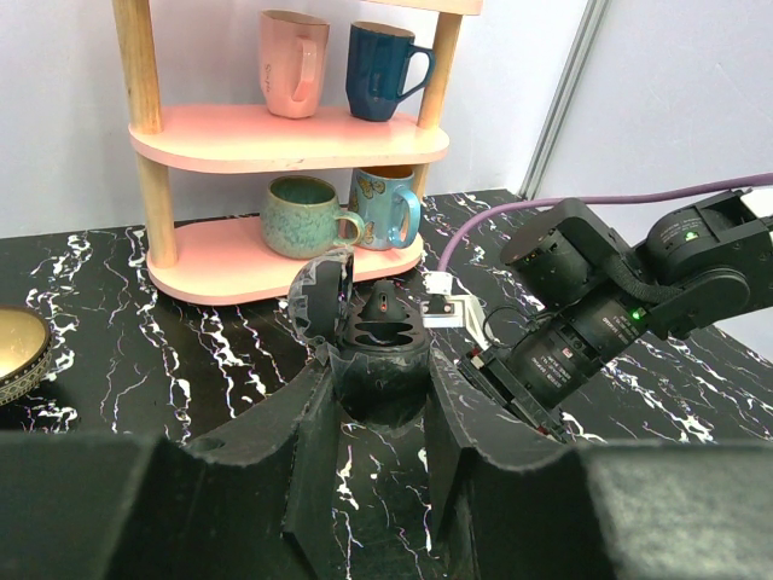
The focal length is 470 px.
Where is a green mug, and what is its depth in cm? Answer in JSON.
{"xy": [302, 212], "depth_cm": 58.6}
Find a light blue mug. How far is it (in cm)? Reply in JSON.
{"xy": [382, 198], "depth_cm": 63.6}
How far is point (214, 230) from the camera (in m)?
0.66
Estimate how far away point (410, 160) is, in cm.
57.7
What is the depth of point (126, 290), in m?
0.57
